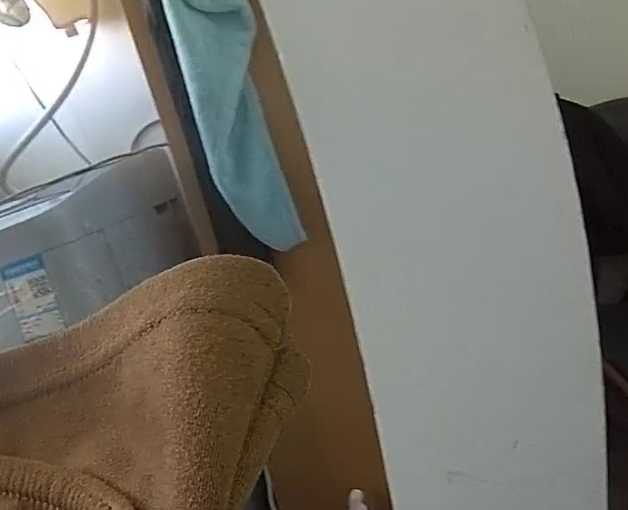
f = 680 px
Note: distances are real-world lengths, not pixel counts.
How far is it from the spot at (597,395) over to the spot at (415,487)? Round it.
About 22 centimetres.
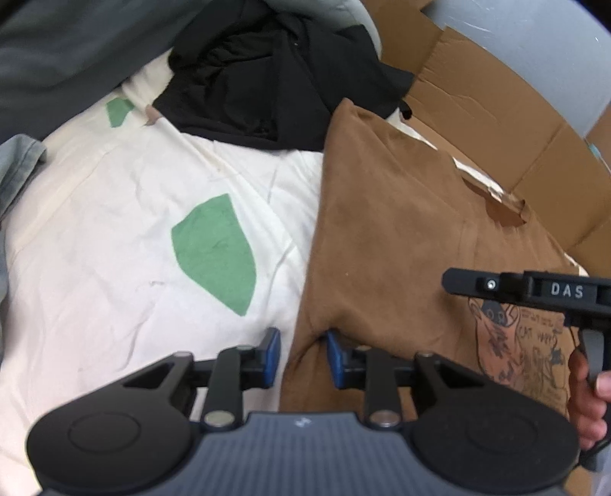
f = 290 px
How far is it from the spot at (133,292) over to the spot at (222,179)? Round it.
About 11 centimetres.
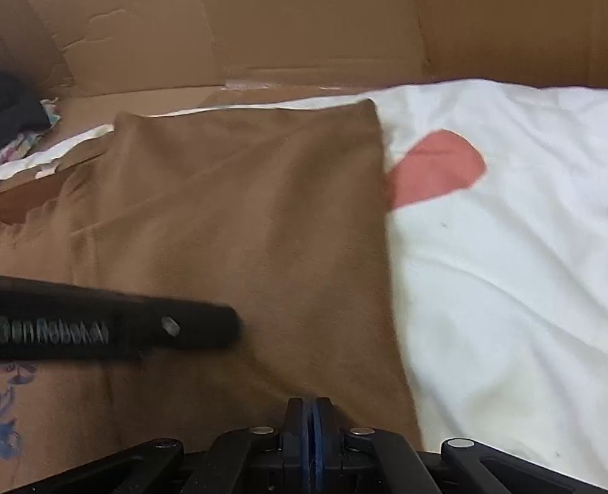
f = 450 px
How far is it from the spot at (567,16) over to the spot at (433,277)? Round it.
About 20 centimetres.
